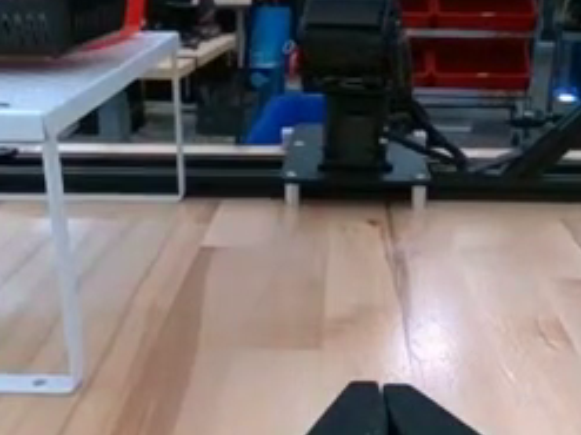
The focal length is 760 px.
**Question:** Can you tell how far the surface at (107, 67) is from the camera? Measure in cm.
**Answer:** Roughly 45.0 cm.

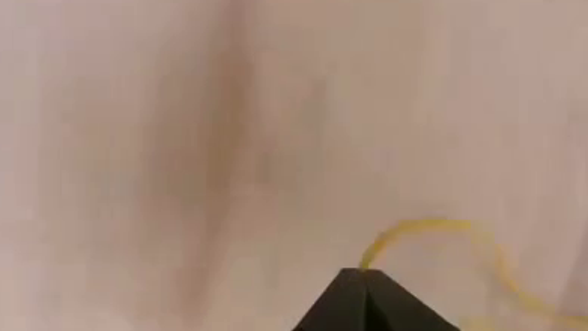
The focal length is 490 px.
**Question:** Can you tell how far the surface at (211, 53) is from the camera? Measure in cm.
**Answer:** Roughly 12.4 cm.

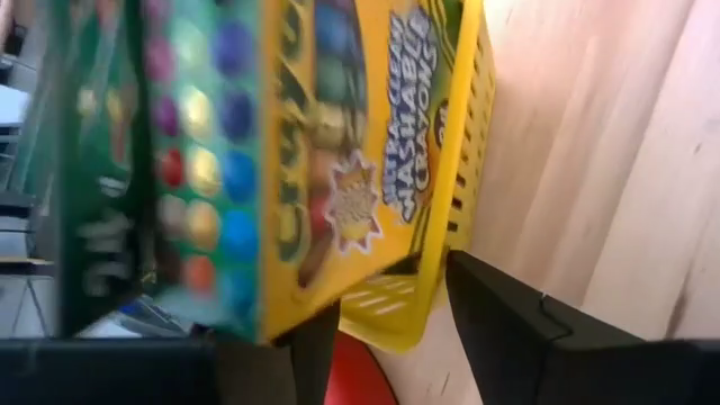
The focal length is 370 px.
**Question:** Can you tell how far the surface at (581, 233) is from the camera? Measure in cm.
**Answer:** Roughly 12.3 cm.

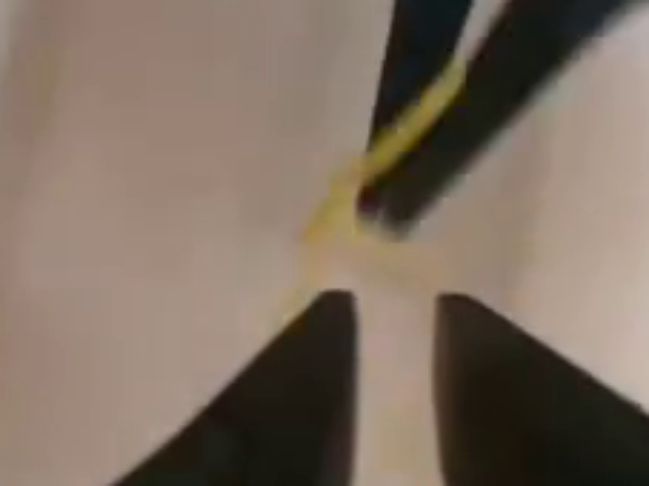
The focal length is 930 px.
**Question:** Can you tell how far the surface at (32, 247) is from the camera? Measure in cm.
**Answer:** Roughly 18.7 cm.

